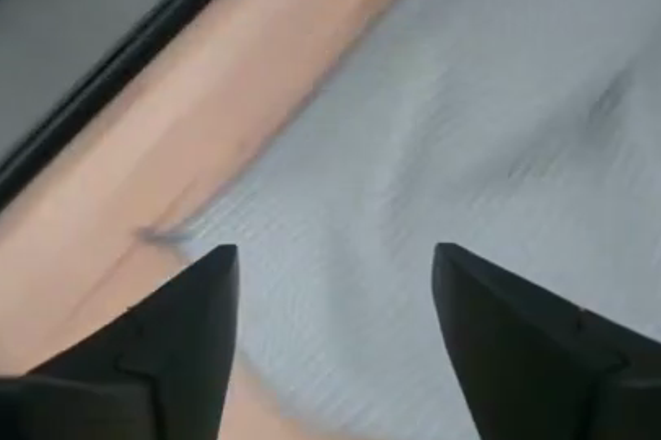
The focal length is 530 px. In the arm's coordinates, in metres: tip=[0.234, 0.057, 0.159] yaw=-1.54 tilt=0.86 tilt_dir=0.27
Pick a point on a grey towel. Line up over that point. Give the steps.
Grey towel: at (547, 126)
Where the gripper would land: (406, 373)
Offset right in the image ≈ 0.091 m
Offset up in the image ≈ 0.126 m
Image right, in the arm's axes = (cos(yaw), sin(yaw)) = (cos(-1.54), sin(-1.54)) = (0.031, -1.000)
Image up, in the arm's axes = (-sin(yaw), cos(yaw)) = (1.000, 0.031)
Move = offset right × image right + offset up × image up = 0.091 × (0.031, -1.000) + 0.126 × (1.000, 0.031) = (0.129, -0.087) m
New position = tip + move = (0.234, 0.057) + (0.129, -0.087) = (0.363, -0.030) m
Distance to move = √(0.129² + (-0.087)²) = 0.156 m
Lined up before moving (within 0.02 m)? 0.156 ≥ 0.02, so no
